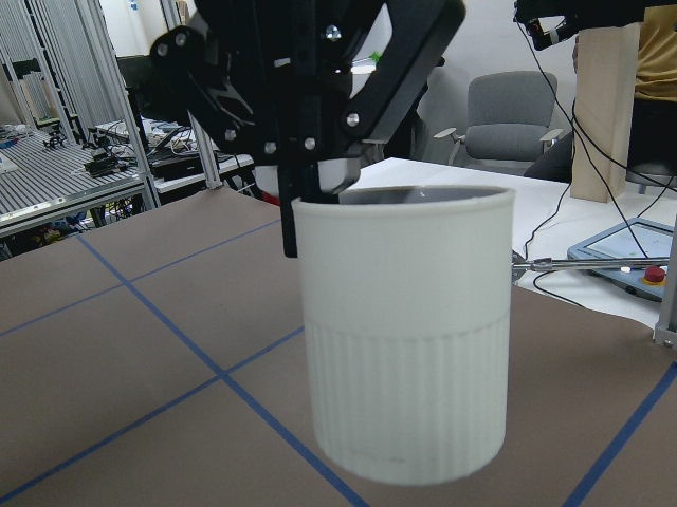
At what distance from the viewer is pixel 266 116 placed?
21.5cm

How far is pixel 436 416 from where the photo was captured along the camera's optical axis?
6.59 inches

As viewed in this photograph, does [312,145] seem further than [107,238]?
No

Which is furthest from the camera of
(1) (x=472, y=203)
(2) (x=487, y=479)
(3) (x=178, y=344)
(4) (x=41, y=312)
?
(4) (x=41, y=312)

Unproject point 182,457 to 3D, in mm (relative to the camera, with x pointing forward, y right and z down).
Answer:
(517, -166, 219)

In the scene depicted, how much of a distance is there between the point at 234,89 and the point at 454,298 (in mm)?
141

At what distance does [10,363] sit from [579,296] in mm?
925

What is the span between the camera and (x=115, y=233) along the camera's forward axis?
3.896 feet

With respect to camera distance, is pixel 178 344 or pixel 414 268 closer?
pixel 414 268

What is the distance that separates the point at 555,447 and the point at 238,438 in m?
0.322

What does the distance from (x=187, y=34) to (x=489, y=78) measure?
252.6cm

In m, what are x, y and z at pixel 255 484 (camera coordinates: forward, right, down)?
(0.473, -0.081, 0.226)

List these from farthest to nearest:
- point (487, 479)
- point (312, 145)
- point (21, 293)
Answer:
point (21, 293), point (487, 479), point (312, 145)

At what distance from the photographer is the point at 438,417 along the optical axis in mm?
168

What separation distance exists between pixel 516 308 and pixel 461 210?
562mm

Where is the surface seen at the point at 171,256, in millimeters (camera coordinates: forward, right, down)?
(1012, -346, 9)

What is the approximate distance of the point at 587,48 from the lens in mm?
1074

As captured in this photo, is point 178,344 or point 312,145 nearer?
point 312,145

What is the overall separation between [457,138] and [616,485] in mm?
2352

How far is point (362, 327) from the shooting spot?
6.51 inches

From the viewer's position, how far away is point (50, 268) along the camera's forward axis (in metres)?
1.050

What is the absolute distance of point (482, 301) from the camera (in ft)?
0.536

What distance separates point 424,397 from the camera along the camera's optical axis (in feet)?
0.545
